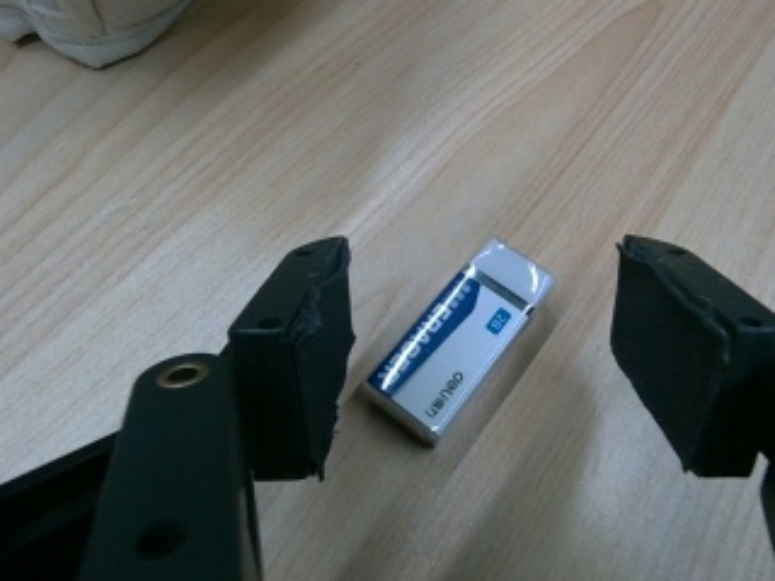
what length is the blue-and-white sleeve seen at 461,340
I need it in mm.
Approximately 42 mm
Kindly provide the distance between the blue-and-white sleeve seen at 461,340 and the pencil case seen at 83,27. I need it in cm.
Approximately 12.4 cm
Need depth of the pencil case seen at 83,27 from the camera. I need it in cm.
Approximately 13.1 cm
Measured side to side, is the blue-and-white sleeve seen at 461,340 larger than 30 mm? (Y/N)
N
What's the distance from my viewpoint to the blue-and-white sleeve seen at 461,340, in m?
Approximately 0.104 m
